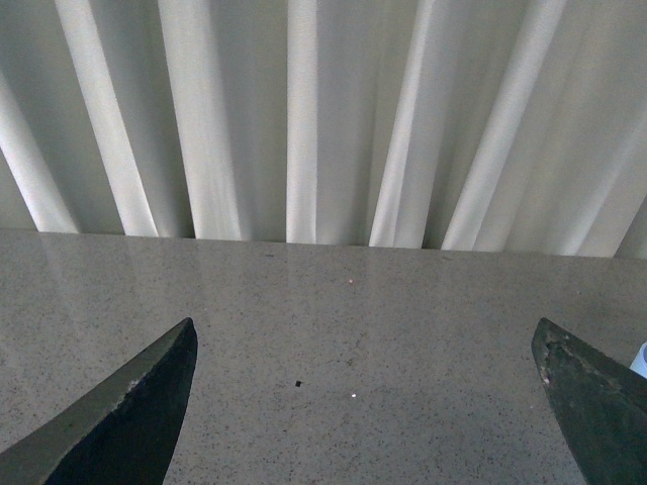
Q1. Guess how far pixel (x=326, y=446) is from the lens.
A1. 36.2 centimetres or so.

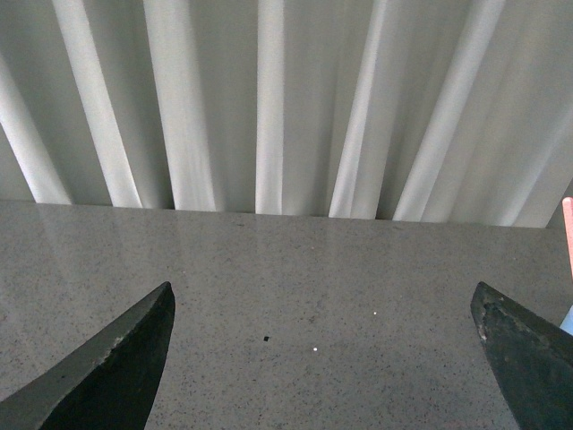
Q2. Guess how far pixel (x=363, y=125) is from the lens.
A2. 54.5 centimetres or so.

